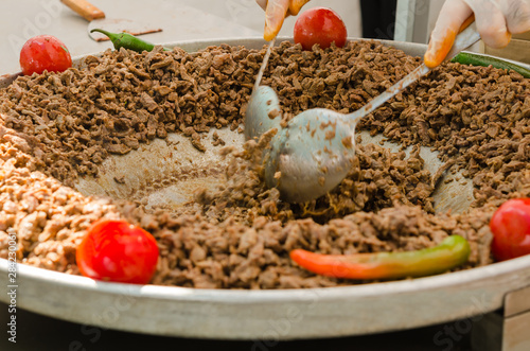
(1) What's the physical length of the pepper on pan edge near (388, 261)?
A. 7.7 cm
B. 45.8 cm
C. 25.3 cm
D. 14.0 cm
Solution: D
(2) I'm curious how wide the red tomato near (118, 252) is.
A. 6.5 cm
B. 3.7 cm
Solution: A
(3) Let's figure out how wide the pepper on pan edge near (388, 261) is. Answer in centimeters.
Solution: 2.0 cm
(4) Tell me the distance from the viewpoint to the steel ladle near (317, 135).
A. 146.1 cm
B. 85.4 cm
Solution: B
